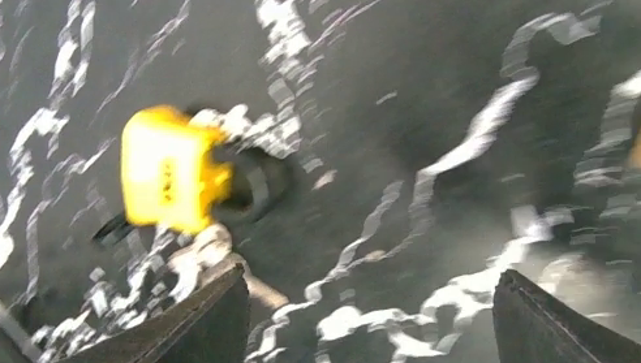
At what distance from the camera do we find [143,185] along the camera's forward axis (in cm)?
24.7

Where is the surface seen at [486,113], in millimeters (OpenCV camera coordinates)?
(59, -24, 196)

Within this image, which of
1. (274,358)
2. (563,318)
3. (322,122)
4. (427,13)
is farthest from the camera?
(274,358)

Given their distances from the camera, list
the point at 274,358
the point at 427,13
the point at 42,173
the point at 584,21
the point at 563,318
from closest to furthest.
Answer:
1. the point at 563,318
2. the point at 584,21
3. the point at 427,13
4. the point at 274,358
5. the point at 42,173

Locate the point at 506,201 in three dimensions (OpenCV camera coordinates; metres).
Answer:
(0.067, 0.007, 0.198)

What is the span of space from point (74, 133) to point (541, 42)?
0.238 meters

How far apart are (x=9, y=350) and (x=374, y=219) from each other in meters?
0.286

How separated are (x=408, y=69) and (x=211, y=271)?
139 millimetres

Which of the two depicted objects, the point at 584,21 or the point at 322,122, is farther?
the point at 322,122

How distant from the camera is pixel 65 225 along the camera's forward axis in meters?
0.329

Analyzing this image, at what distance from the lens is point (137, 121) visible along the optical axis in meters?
0.245

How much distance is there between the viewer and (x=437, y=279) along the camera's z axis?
0.218 metres

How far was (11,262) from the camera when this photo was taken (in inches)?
14.36

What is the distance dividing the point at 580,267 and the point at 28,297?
0.324 m

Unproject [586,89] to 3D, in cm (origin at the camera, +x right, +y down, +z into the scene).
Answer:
(8.7, -3.0, 17.8)

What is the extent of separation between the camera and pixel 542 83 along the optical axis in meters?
0.185

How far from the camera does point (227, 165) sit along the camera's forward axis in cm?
25.0

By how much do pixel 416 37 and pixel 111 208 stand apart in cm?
18.9

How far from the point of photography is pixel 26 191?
34.2cm

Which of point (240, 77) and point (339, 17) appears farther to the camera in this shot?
point (240, 77)

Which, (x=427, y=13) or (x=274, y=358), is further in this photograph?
(x=274, y=358)

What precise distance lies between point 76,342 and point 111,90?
0.158m

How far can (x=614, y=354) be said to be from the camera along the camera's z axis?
0.274ft
